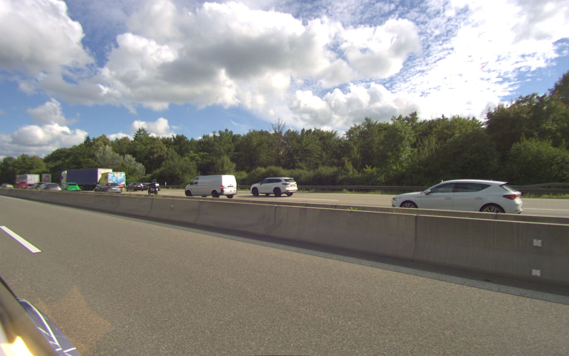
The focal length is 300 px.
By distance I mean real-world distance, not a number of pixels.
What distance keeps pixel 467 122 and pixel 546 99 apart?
116 ft

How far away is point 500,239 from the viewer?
14.9 feet

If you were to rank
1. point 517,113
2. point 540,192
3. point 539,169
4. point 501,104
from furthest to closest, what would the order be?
point 501,104
point 517,113
point 539,169
point 540,192

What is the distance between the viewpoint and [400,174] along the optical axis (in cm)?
3439

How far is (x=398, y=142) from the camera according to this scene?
113 feet

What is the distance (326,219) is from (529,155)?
2858 cm

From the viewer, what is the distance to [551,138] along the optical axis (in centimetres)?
2804

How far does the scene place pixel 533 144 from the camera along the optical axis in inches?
1015

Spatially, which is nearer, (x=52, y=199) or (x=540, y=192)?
(x=540, y=192)

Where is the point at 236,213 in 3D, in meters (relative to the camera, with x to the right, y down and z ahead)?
(-1.29, 1.05, 8.73)

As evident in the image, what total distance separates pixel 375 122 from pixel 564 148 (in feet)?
133

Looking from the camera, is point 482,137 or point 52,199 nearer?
point 52,199

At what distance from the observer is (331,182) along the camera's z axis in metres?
39.1

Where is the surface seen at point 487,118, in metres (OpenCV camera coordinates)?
(22.42, -6.17, 31.99)

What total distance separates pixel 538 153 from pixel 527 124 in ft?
20.4

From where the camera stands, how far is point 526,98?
1231 inches

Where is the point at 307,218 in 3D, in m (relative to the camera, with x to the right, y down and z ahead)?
(0.65, 0.95, 6.96)

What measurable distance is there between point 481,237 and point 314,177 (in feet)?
118

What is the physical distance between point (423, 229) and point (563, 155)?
28.7 meters

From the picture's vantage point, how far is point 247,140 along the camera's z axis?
247 ft

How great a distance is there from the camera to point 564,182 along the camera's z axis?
24.9 meters

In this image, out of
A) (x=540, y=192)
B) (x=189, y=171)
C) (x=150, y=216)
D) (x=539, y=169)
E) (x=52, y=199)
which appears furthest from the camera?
(x=189, y=171)

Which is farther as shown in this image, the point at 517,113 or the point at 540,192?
the point at 517,113
